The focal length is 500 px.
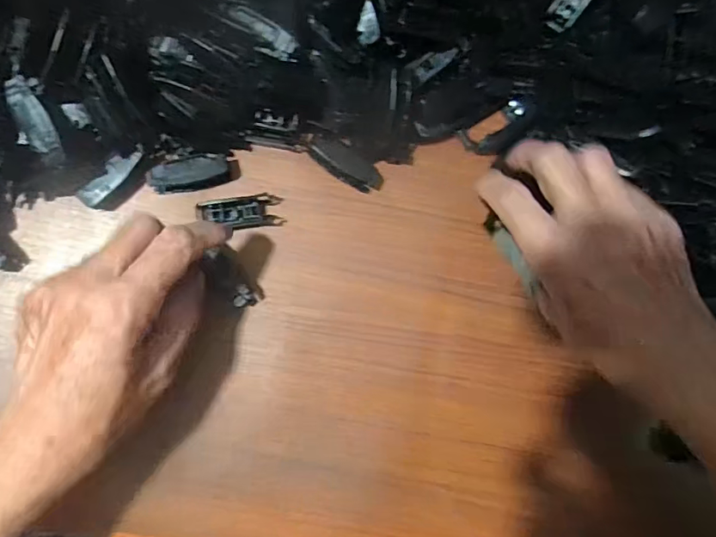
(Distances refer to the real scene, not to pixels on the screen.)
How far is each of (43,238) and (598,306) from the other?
1.051ft

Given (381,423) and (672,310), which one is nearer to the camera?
(672,310)

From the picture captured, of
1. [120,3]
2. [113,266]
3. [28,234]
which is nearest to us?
[113,266]

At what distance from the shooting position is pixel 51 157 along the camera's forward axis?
0.27 metres

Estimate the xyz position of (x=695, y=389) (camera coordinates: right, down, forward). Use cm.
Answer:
(15.3, 5.4, 23.5)

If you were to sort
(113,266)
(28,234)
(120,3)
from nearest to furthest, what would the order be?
(113,266) < (120,3) < (28,234)

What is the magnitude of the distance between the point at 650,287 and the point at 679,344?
0.03 meters

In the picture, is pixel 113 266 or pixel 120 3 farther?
pixel 120 3

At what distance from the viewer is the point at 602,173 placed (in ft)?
0.87

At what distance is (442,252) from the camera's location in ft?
1.08

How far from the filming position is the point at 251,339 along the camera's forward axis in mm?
317

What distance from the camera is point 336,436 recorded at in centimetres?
32.5

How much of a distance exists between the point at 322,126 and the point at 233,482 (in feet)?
0.74

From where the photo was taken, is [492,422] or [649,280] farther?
[492,422]

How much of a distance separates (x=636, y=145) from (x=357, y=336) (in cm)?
21.4

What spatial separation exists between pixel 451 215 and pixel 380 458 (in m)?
0.16

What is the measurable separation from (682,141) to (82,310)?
13.44 inches

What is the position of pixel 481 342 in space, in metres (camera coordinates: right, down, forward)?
(0.079, 0.047, 0.329)

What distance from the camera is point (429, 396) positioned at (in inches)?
13.15

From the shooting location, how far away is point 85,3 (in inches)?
10.11

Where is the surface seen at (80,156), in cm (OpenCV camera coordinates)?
(-16.3, -6.6, 28.7)

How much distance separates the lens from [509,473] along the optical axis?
0.34 metres

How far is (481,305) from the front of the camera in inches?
12.85
